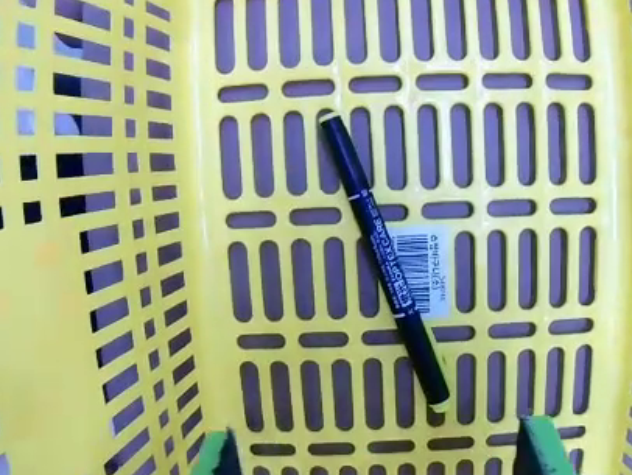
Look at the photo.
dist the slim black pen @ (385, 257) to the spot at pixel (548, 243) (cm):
7.1
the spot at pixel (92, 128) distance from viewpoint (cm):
16.6
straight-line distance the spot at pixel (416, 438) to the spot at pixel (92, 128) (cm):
18.7
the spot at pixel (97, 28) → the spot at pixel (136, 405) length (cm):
12.7
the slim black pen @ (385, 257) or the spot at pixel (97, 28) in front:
spot at pixel (97, 28)
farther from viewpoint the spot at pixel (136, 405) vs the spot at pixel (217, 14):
spot at pixel (217, 14)
